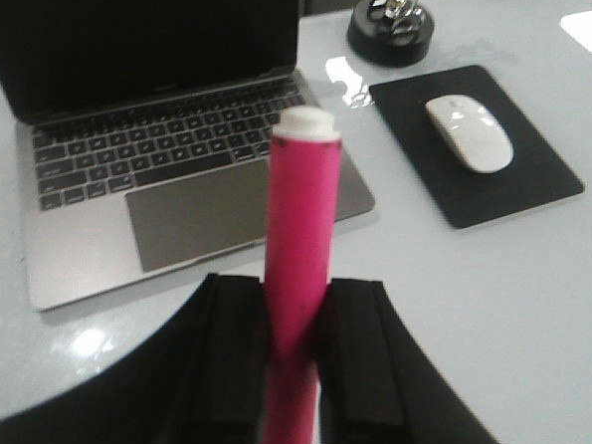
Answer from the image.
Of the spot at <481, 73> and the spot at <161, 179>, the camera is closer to the spot at <161, 179>.
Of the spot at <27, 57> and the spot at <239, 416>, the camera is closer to the spot at <239, 416>.
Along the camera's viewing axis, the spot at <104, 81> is 48.9 centimeters out.
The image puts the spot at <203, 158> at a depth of 47.6 centimeters.
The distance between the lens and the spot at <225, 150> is 48.5 centimeters.
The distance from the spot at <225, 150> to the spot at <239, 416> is 42.7 centimeters.
